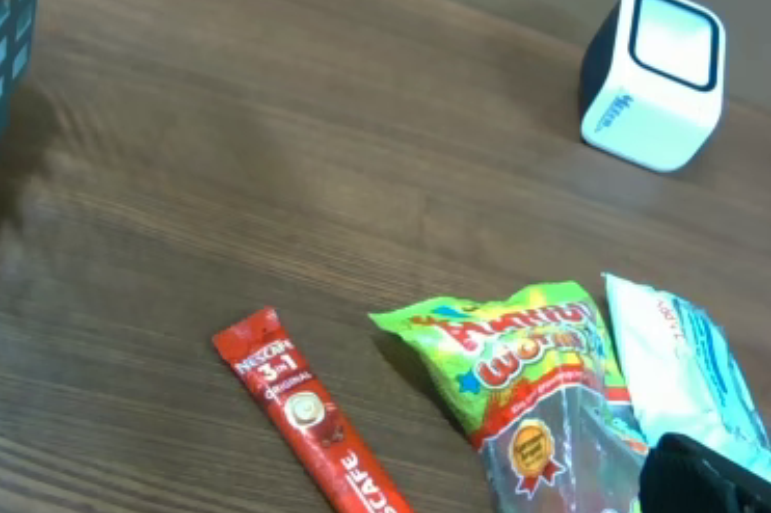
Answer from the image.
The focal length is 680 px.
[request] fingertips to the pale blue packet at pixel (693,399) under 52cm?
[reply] Yep
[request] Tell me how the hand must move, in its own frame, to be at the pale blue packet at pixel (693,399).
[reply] Right by 19.8cm / down by 14.9cm / forward by 19.5cm
